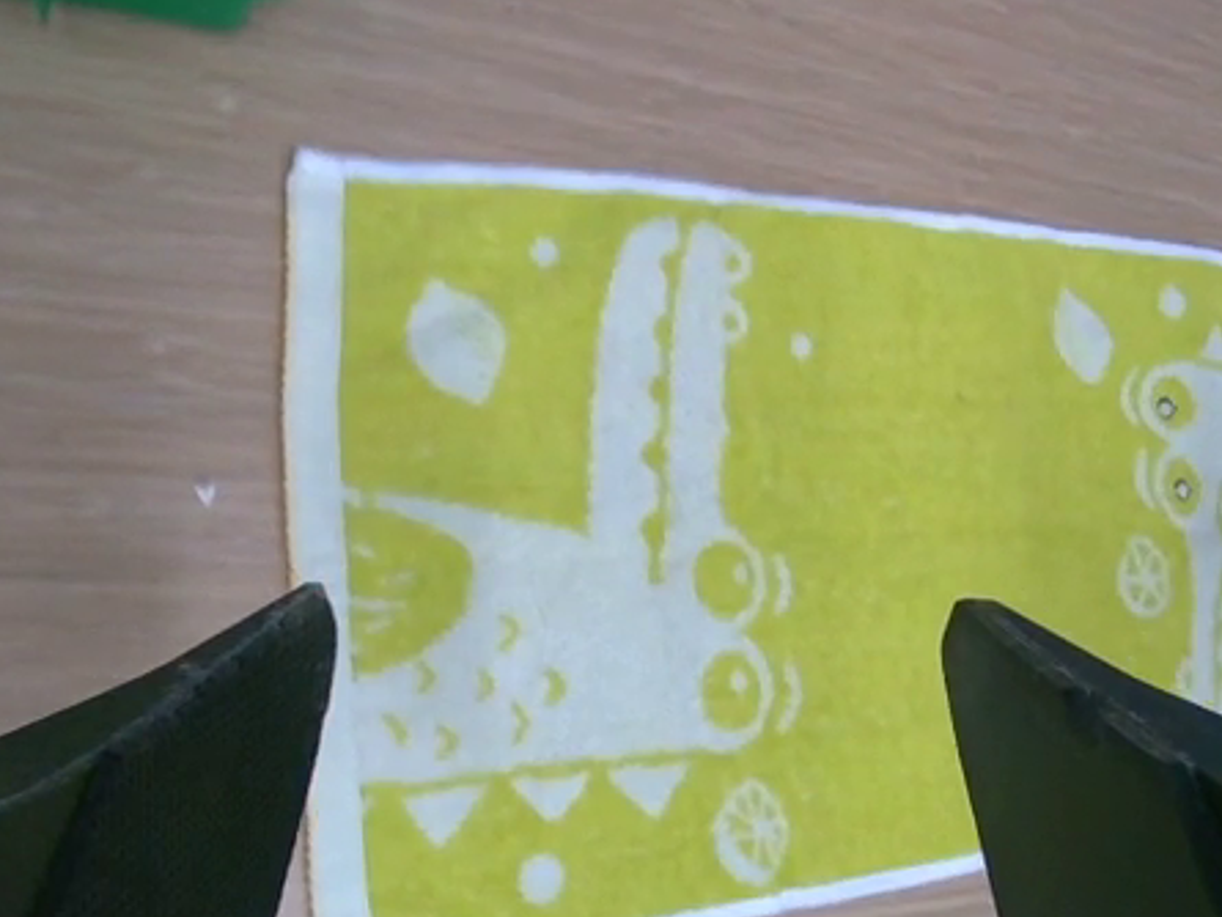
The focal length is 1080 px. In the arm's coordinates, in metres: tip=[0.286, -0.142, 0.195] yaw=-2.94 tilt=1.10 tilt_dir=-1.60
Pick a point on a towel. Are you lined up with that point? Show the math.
Towel: pixel (660, 465)
Spot straight below the gripper: (388, 649)
Error right in the picture ≈ 0.084 m
Error up in the picture ≈ 0.060 m
Picture right, in the arm's axes = (cos(yaw), sin(yaw)) = (cos(-2.94), sin(-2.94)) = (-0.980, -0.200)
Picture up, in the arm's axes = (-sin(yaw), cos(yaw)) = (0.200, -0.980)
Move = error right × picture right + error up × picture up = 0.084 × (-0.980, -0.200) + 0.060 × (0.200, -0.980) = (-0.070, -0.076) m
Goal = tip + move = (0.286, -0.142) + (-0.070, -0.076) = (0.216, -0.218) m
Length of the move = √((-0.070)² + (-0.076)²) = 0.103 m
Lined up (within 0.02 m)? 0.103 ≥ 0.02, so no
